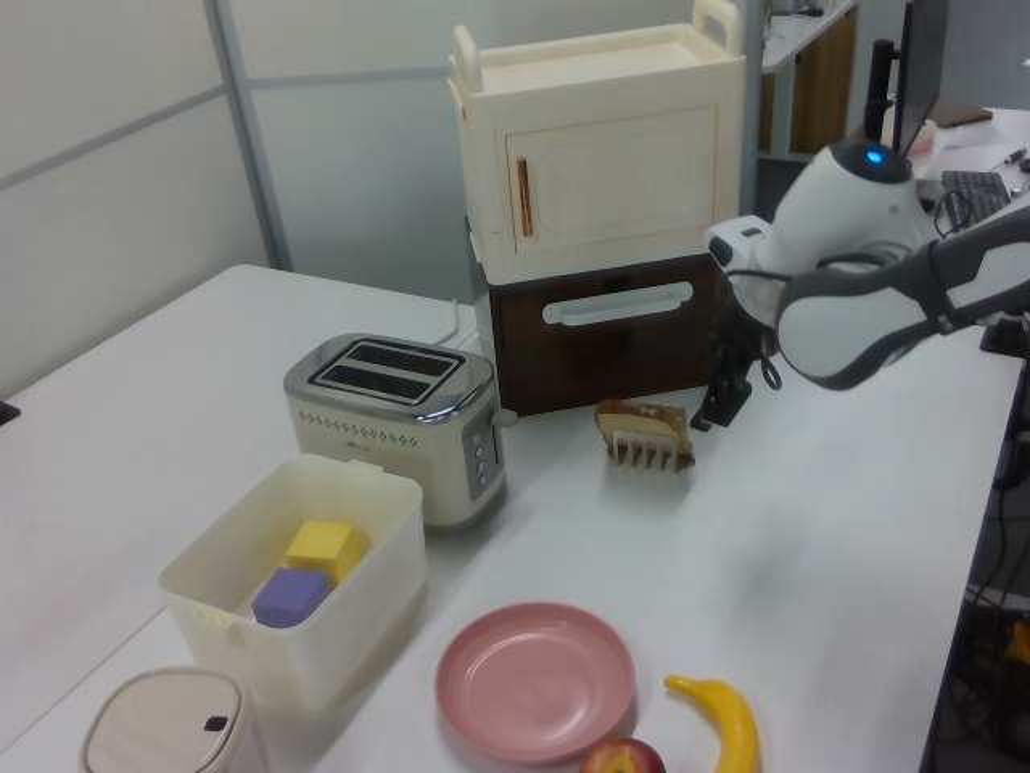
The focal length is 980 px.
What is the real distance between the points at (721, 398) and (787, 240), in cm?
18.7
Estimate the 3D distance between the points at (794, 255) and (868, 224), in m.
0.070
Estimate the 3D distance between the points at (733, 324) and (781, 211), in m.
0.135
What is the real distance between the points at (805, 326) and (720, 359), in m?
0.235
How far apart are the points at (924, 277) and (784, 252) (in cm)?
18.3
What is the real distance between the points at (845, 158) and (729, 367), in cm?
25.1
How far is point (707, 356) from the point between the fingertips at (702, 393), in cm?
4.5
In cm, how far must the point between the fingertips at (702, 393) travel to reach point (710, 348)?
5.2
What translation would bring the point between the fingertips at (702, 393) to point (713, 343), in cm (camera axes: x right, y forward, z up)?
1.2, -0.1, 5.5
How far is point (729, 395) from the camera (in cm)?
97.9
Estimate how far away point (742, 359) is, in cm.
98.2
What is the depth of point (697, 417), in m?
1.048
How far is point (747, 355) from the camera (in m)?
0.975
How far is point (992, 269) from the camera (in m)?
0.672
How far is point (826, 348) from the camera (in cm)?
77.1
